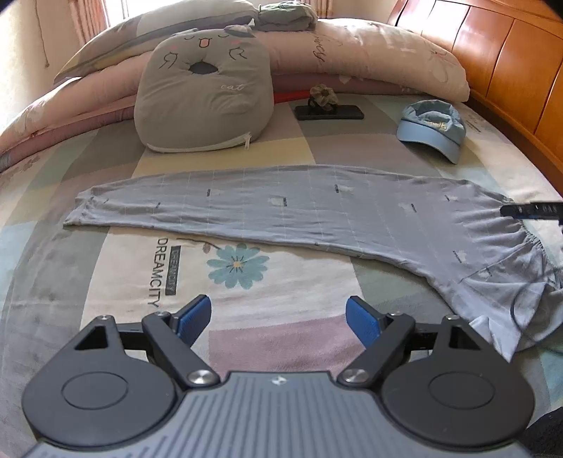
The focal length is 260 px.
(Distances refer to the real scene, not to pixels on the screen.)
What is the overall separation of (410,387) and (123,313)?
1.018 ft

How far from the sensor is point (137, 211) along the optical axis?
14.54 inches

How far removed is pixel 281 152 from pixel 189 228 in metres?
0.225

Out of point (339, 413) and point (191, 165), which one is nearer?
point (339, 413)

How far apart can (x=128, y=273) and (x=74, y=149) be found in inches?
22.58

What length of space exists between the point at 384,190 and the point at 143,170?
1.439ft

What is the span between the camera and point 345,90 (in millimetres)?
673

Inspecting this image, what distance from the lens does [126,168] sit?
46.2cm

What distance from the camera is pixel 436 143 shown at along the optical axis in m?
0.444

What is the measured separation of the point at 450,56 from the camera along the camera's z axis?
24.20 inches

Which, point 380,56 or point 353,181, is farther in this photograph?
point 380,56

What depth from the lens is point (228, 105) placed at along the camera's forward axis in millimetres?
449

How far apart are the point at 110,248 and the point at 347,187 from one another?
14.61 inches

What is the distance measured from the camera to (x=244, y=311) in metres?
0.275

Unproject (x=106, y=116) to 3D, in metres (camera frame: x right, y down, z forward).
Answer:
(-0.529, -0.373, 0.612)

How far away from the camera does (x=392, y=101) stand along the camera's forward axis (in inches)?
25.78

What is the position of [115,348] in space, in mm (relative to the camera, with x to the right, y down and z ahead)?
(-52, 35, 67)

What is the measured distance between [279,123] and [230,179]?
218mm

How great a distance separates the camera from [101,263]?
311 millimetres

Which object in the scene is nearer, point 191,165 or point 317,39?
point 191,165

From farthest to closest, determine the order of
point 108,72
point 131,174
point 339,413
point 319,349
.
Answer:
point 108,72, point 131,174, point 319,349, point 339,413

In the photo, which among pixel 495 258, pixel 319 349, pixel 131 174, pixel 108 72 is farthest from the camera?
pixel 108 72

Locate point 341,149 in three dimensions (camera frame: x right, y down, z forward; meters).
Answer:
(0.120, -0.168, 0.469)
